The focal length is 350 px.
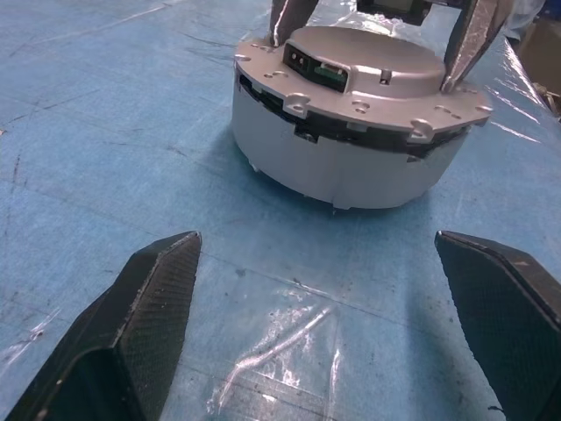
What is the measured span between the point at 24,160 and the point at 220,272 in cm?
8.5

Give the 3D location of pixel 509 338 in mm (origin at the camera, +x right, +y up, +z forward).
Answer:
(46, -26, 70)

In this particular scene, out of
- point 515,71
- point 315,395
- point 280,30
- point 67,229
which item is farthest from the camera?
point 515,71

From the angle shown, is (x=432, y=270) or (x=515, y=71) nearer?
(x=432, y=270)

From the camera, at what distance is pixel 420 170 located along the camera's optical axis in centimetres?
11.3

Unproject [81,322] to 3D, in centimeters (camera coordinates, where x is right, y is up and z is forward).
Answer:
(-3.6, -2.0, 6.1)

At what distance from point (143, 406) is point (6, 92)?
0.507 feet

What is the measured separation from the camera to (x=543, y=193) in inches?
6.63

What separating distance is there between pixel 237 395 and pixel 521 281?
0.217ft

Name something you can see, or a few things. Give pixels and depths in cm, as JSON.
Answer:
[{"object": "motor housing", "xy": [350, 162], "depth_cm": 10.6}]

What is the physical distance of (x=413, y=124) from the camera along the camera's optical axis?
0.098 metres

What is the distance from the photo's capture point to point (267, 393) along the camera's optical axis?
0.083m

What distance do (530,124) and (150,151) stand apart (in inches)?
9.33

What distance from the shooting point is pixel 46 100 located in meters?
0.149

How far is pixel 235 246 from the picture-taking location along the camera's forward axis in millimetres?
112

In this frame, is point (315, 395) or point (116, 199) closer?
point (315, 395)

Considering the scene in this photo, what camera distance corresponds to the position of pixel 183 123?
0.507 ft

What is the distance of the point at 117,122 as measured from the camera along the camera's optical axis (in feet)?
0.483
